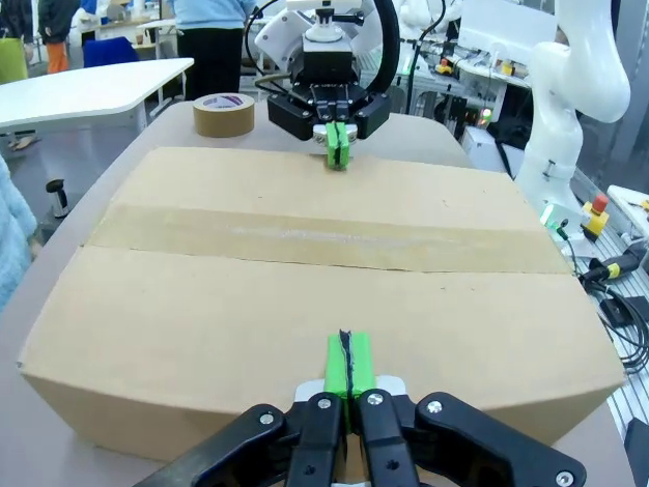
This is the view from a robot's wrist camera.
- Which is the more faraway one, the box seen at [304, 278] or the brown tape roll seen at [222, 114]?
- It's the brown tape roll.
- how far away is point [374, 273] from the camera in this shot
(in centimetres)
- I'd estimate 22 centimetres.
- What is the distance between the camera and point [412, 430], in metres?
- The camera is 0.09 metres from point [412, 430].
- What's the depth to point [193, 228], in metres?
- Looks like 0.24 metres.
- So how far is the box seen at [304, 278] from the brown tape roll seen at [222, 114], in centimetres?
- I'd say 46 centimetres.
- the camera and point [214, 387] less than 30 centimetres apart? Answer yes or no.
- Yes
